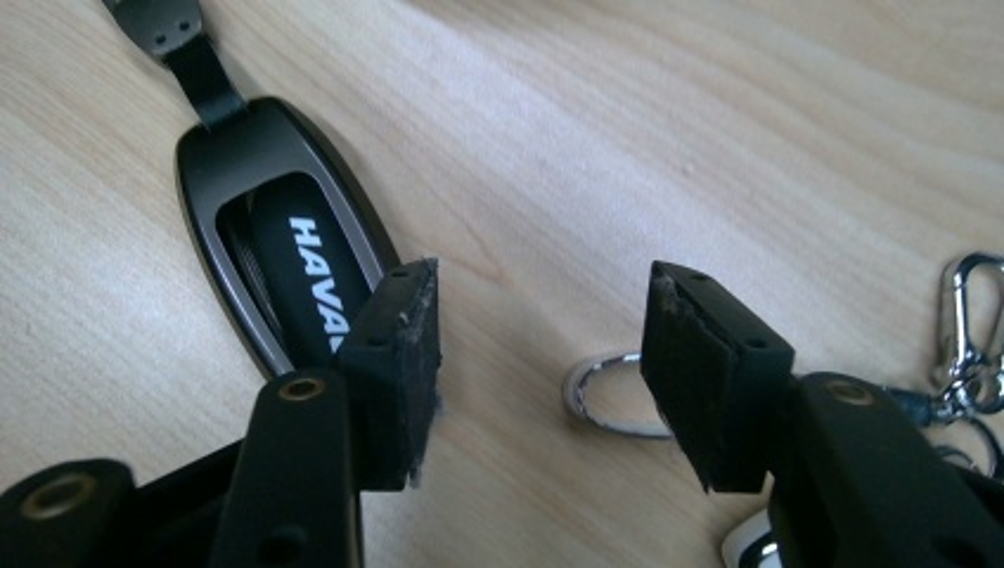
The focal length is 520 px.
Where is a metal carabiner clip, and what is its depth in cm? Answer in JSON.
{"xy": [972, 372], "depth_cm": 13.8}
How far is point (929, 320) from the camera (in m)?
0.144
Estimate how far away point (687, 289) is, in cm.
8.7
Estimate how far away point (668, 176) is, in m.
0.144
